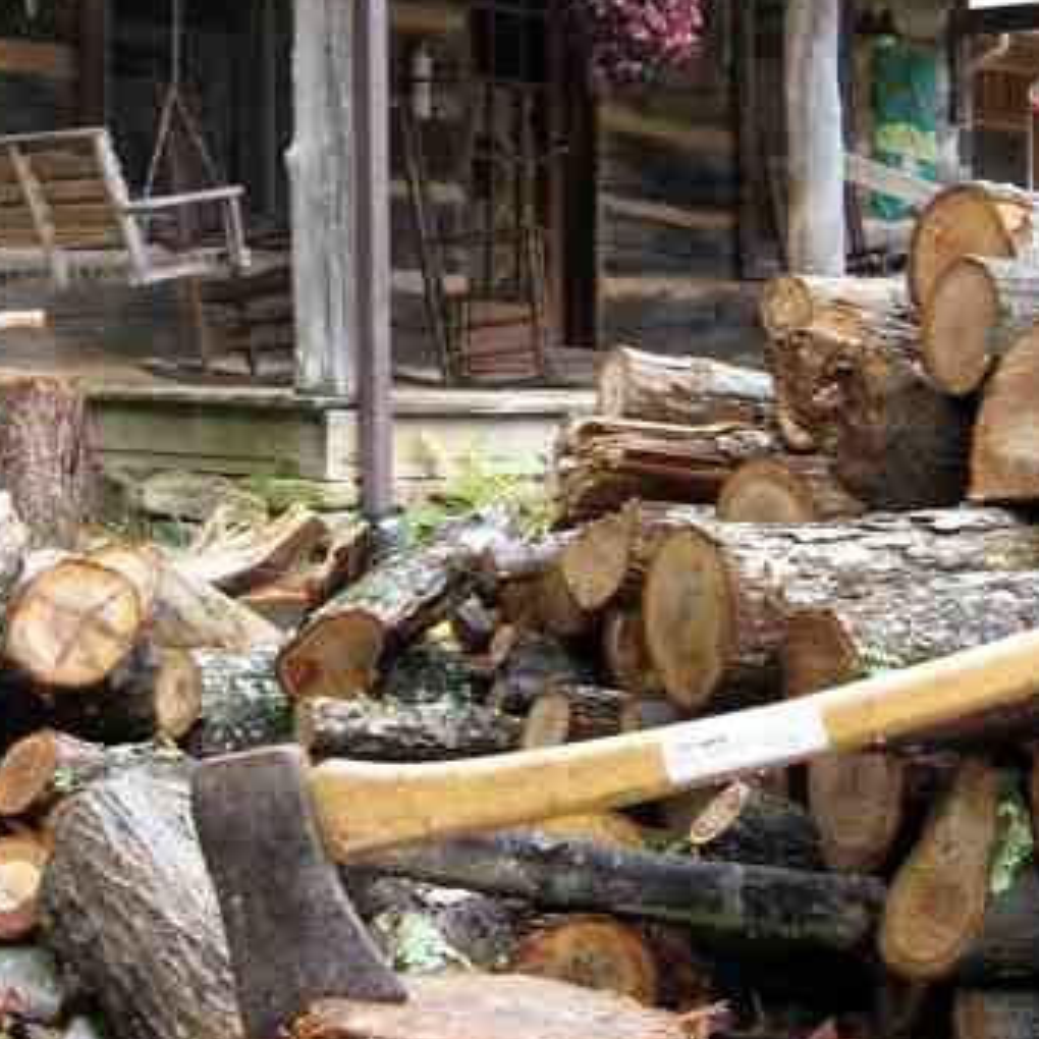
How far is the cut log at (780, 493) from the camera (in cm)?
540.8
